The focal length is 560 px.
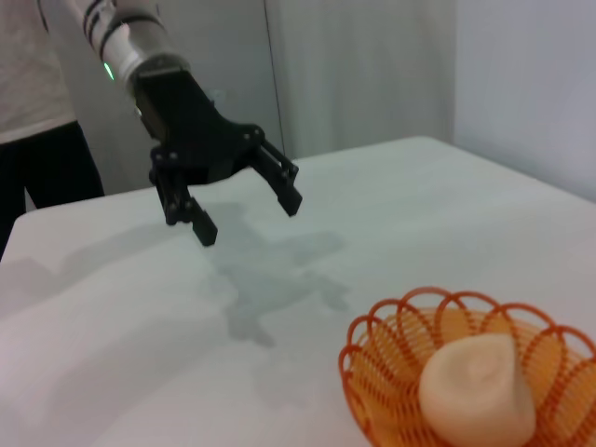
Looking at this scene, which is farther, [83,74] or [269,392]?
[83,74]

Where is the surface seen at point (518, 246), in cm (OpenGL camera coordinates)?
(20.5, -2.1, -54.5)

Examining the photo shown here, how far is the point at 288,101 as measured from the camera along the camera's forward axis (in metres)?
1.653

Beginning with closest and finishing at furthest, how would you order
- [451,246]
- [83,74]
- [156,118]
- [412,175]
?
[156,118] → [451,246] → [412,175] → [83,74]

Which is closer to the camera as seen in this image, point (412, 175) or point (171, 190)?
point (171, 190)

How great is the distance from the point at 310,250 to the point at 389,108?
575 millimetres

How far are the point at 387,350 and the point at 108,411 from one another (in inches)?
7.51

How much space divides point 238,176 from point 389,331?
509mm

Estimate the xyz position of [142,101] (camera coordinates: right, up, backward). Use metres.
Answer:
(-0.111, 0.085, -0.390)

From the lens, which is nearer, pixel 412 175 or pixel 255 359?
pixel 255 359

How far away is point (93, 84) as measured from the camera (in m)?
1.695

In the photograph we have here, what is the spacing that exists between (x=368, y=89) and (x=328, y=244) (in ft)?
2.081

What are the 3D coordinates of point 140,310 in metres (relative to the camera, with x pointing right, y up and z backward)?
(-0.141, -0.074, -0.487)

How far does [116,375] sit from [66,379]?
0.036 meters

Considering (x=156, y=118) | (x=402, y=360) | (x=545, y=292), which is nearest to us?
(x=402, y=360)

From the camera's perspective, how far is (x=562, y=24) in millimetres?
634

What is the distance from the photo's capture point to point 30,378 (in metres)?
0.413

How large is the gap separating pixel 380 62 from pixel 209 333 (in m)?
0.756

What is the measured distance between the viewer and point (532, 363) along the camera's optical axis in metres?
0.318

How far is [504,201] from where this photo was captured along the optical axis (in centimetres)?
64.5

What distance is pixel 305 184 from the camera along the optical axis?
74.5 centimetres

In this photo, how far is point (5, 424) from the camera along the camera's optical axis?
0.370 m

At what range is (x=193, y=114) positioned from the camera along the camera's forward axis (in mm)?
381
